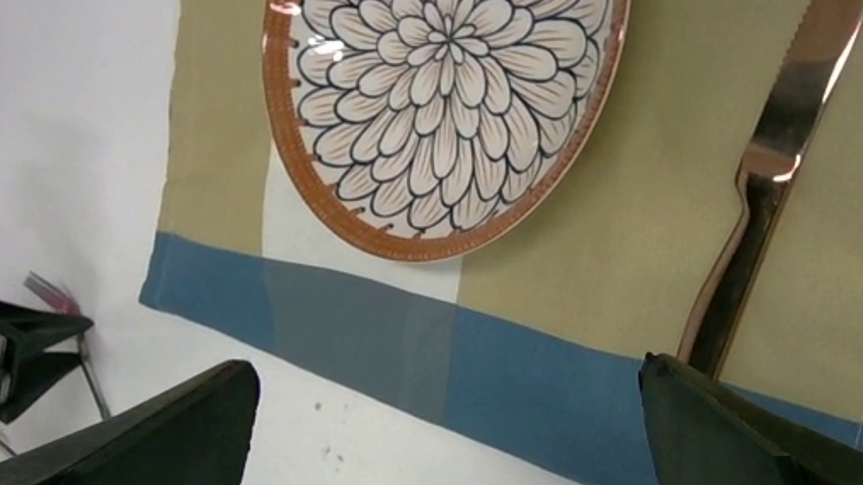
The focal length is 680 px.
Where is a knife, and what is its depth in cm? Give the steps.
Pixel: (821, 46)
Opposite edges: (767, 103), (816, 124)
Size in pixels = sqrt((816 - 767)^2 + (124 - 103)^2) = 53 px
Actual size ≈ 1.8 cm
Depth = focal length * actual size / size in pixels = 680 * 1.8 / 53 = 23.1 cm
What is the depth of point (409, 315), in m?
0.35
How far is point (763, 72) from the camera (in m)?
0.24
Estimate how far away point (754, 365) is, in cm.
24.7
